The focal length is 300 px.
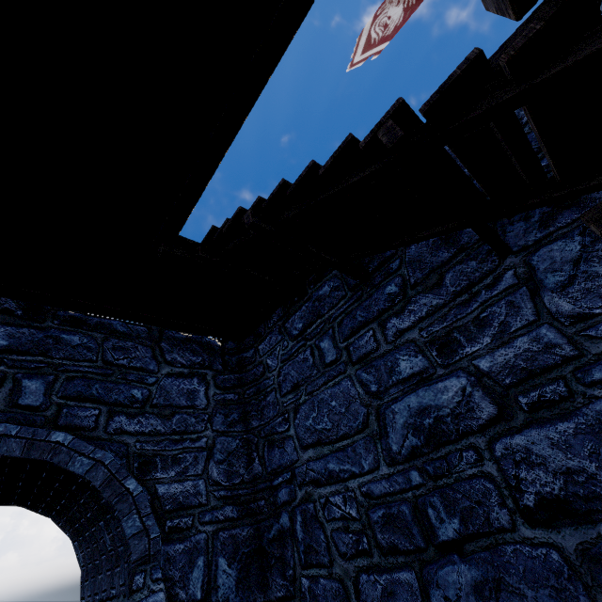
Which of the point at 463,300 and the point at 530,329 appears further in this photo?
the point at 463,300

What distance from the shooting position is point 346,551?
10.0 feet

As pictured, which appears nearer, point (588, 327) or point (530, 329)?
point (588, 327)

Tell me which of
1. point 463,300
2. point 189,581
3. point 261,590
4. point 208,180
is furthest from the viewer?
point 261,590

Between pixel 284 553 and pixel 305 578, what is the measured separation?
40 cm

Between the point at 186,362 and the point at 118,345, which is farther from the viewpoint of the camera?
the point at 186,362

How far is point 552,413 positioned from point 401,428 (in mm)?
1231

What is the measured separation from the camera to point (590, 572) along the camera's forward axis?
72.0 inches

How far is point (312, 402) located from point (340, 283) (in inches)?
63.8

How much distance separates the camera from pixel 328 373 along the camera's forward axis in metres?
3.86

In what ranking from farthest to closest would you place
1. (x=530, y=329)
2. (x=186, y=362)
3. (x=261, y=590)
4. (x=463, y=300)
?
(x=186, y=362) → (x=261, y=590) → (x=463, y=300) → (x=530, y=329)

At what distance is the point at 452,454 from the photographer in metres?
2.55

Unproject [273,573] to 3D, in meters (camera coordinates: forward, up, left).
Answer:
(3.64, -3.30, 0.34)

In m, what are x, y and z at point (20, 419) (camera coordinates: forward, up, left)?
(3.22, -1.26, 3.00)

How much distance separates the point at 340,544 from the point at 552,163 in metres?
3.77

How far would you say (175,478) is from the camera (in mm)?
3809

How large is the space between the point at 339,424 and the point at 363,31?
27.6 feet

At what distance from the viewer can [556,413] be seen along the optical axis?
2.12 m

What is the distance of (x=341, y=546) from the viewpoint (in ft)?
10.2

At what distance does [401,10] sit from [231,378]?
7972mm

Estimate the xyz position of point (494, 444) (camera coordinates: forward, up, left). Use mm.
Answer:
(2354, -1122, -1511)

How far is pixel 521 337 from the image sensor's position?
239cm

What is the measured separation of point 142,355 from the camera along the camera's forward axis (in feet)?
14.7
